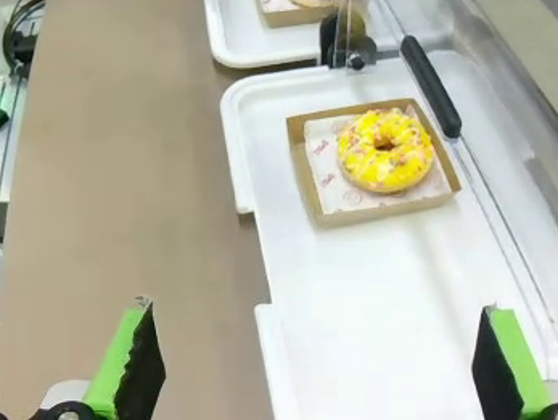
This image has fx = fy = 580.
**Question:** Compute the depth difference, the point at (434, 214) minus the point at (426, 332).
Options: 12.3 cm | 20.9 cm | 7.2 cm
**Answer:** 7.2 cm

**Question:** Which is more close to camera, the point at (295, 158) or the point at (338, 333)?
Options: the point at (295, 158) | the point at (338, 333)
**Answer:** the point at (338, 333)

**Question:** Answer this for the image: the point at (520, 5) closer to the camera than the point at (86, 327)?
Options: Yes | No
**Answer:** No

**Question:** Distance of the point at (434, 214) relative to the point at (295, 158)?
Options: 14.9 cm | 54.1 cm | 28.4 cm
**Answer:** 14.9 cm

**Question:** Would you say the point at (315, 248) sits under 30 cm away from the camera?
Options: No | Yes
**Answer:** No

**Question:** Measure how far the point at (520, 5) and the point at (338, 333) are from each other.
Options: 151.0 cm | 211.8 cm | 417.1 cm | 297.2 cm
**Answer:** 211.8 cm

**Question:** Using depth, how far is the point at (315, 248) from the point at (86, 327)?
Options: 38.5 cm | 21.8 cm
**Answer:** 21.8 cm

